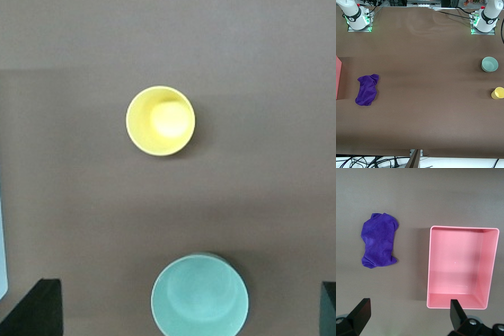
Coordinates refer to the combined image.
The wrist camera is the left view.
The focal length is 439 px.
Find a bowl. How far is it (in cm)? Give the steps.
Position in the image: (200, 301)
Endpoints: (163, 332), (237, 272)
Span in pixels = √((237 − 163)² + (332 − 272)²) = 95 px
Actual span ≈ 12.1 cm
Distance = focal length × actual span / span in pixels = 439 × 12.1 / 95 = 55.9 cm
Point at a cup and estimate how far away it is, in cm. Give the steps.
Position in the image: (160, 120)
Endpoints: (160, 86), (160, 155)
Span in pixels = 155 − 86 = 69 px
Actual span ≈ 8.7 cm
Distance = focal length × actual span / span in pixels = 439 × 8.7 / 69 = 55.4 cm
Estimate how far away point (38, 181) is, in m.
0.583
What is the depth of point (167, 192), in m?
0.579
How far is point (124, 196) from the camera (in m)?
0.581
